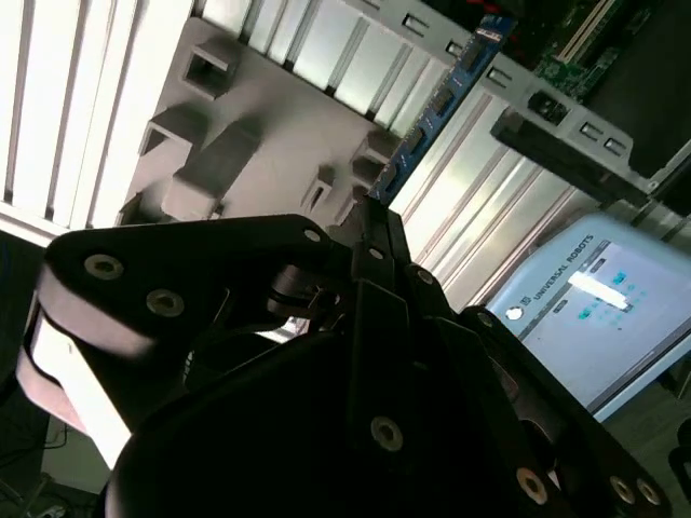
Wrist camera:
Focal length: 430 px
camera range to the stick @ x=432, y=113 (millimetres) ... 168
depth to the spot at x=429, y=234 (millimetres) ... 427
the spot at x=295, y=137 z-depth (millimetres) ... 376
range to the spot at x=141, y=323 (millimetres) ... 69
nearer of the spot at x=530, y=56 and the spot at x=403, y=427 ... spot at x=403, y=427
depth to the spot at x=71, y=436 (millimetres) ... 1806
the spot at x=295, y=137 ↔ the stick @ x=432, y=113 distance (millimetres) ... 227
